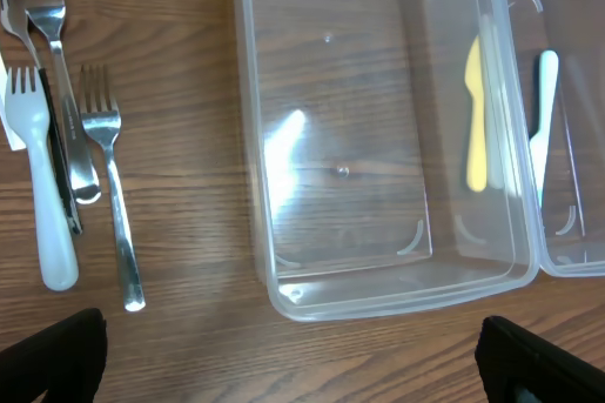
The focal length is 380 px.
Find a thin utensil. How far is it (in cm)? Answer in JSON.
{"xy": [27, 113], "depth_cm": 25.8}
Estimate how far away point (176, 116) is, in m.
0.295
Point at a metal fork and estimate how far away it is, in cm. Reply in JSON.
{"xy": [14, 19], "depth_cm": 26.8}
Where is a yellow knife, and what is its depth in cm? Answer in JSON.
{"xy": [471, 74], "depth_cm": 37.8}
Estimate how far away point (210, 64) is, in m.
0.308
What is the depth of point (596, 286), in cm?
39.2
